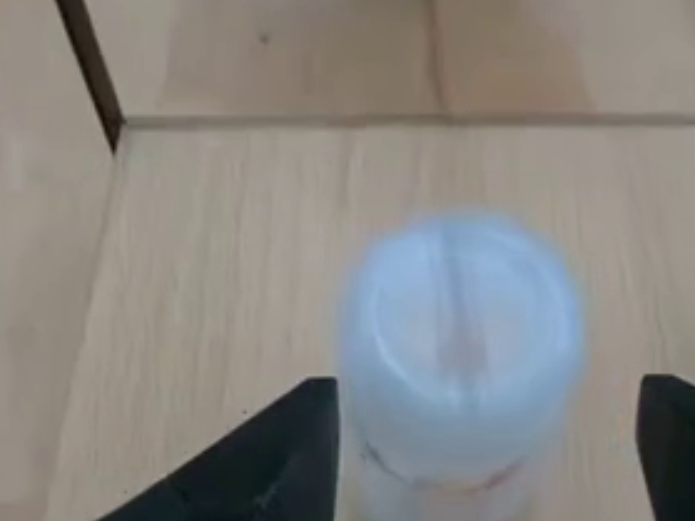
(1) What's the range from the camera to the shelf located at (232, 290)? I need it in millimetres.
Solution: 173 mm
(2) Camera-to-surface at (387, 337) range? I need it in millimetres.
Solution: 98 mm
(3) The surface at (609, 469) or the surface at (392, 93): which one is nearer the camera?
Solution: the surface at (609, 469)
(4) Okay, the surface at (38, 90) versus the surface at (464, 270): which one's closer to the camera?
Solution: the surface at (464, 270)
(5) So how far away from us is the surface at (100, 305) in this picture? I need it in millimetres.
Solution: 174 mm
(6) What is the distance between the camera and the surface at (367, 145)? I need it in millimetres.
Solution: 195 mm
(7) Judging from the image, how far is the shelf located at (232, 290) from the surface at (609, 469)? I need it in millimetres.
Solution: 84 mm
